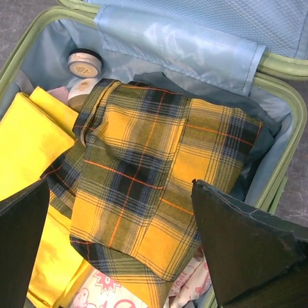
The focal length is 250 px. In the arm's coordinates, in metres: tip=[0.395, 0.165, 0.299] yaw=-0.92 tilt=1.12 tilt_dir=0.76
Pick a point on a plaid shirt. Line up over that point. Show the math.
Plaid shirt: pixel (141, 179)
Going straight down, the gripper lands at: (148, 196)
Gap right in the picture ≈ -0.008 m
Gap up in the picture ≈ 0.019 m
Picture right, in the arm's axes = (cos(yaw), sin(yaw)) = (cos(-0.92), sin(-0.92)) = (0.606, -0.796)
Picture up, in the arm's axes = (-sin(yaw), cos(yaw)) = (0.796, 0.606)
Move = gap right × picture right + gap up × picture up = -0.008 × (0.606, -0.796) + 0.019 × (0.796, 0.606) = (0.010, 0.018) m
Target = tip + move = (0.395, 0.165) + (0.010, 0.018) = (0.405, 0.183) m
Length of the move = √(0.010² + 0.018²) = 0.021 m
Lined up already (within 0.02 m)? 0.021 ≥ 0.02, so no
